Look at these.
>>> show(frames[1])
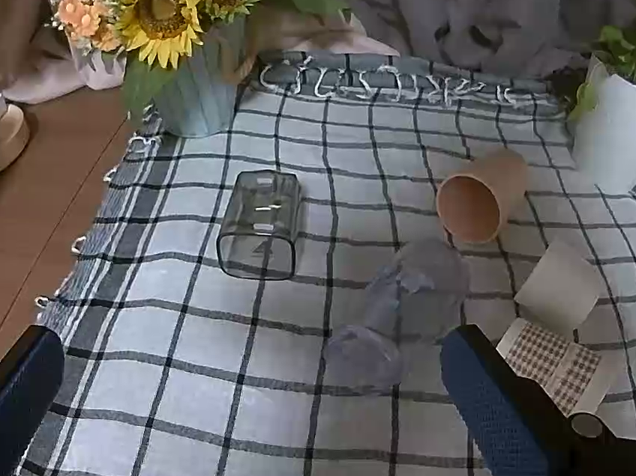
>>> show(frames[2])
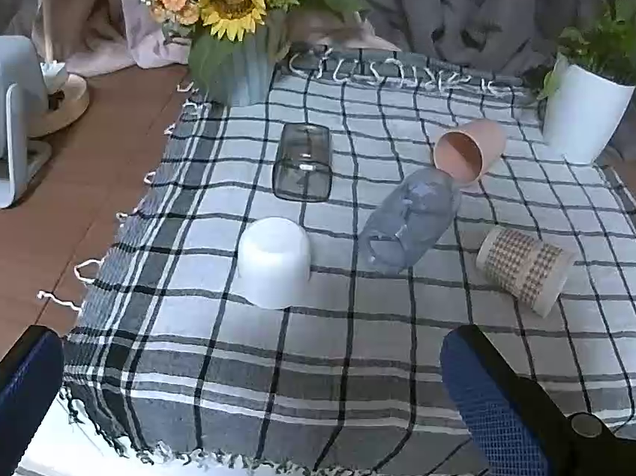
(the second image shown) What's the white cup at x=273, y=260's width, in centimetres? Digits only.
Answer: 6.3
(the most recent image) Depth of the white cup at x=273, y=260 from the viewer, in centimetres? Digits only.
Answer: 38.6
